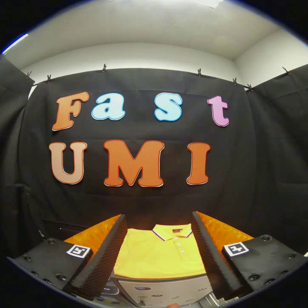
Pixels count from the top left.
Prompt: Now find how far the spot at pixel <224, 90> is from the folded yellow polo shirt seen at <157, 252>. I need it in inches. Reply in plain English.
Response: The distance from the folded yellow polo shirt seen at <157, 252> to the spot at pixel <224, 90> is 55.6in.

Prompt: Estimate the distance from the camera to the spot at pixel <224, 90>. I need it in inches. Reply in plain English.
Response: The scene depth at the spot at pixel <224, 90> is 41.7in.

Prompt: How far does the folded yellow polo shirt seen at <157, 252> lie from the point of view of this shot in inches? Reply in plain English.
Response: The image puts the folded yellow polo shirt seen at <157, 252> at a depth of 13.8in.

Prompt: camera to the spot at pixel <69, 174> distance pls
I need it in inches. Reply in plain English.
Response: Along the camera's viewing axis, the spot at pixel <69, 174> is 32.1in out.

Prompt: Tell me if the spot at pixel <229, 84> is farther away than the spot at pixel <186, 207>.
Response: yes

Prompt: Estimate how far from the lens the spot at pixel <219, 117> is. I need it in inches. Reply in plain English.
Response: The camera is separated from the spot at pixel <219, 117> by 39.3in.

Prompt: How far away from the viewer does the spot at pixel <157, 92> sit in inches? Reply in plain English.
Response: The spot at pixel <157, 92> sits 38.7in from the camera.

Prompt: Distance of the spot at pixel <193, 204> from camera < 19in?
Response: no

